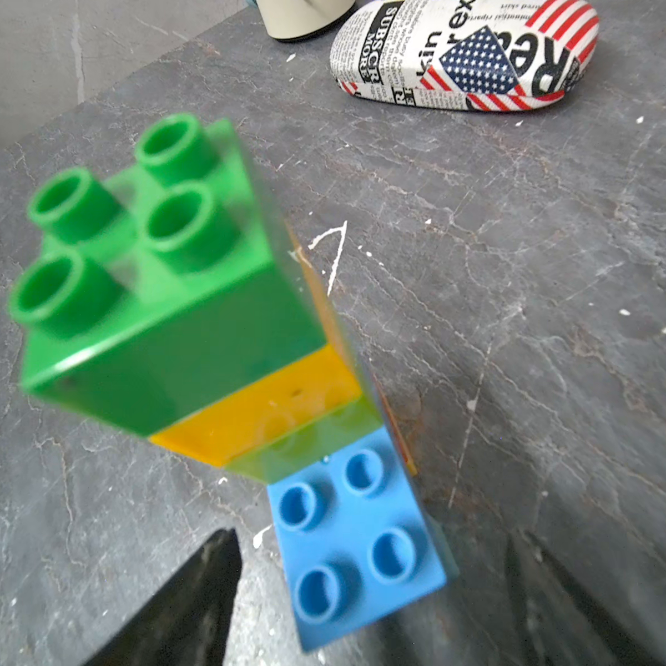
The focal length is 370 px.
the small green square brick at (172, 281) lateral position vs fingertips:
Left 1 in.
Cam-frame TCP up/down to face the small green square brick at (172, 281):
Up.
